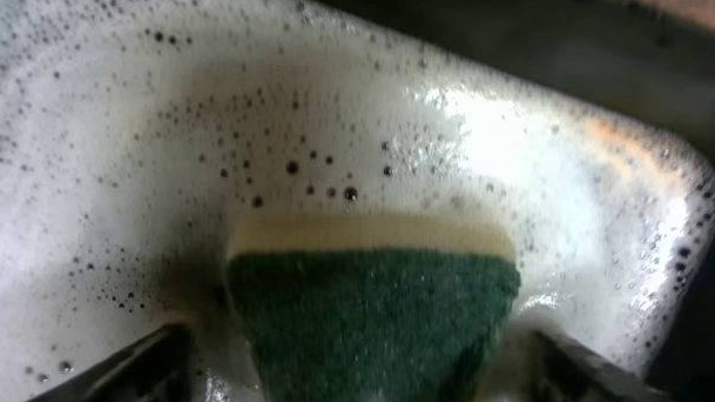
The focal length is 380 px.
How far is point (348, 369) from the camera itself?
77 millimetres

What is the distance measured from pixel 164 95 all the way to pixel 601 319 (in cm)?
11.0

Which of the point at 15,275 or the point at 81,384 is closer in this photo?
the point at 81,384

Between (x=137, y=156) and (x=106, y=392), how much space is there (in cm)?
4.7

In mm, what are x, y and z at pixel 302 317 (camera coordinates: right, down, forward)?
(-11, 23, 76)

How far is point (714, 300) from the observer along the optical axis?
80mm

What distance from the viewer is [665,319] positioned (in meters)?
0.086

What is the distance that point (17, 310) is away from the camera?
0.287 feet

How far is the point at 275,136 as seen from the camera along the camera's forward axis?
0.270 feet

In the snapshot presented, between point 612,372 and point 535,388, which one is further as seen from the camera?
point 535,388

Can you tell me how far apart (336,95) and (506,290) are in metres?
0.054

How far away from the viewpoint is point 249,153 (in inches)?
3.26

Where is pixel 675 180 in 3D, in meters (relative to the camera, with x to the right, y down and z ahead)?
(0.069, -0.004, 0.081)

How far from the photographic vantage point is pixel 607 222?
0.084 m

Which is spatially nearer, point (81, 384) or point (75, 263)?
point (81, 384)

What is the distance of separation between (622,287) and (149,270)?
0.355ft

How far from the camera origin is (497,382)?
8.9 cm

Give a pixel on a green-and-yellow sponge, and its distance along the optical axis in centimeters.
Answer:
(371,301), 7.6 centimeters
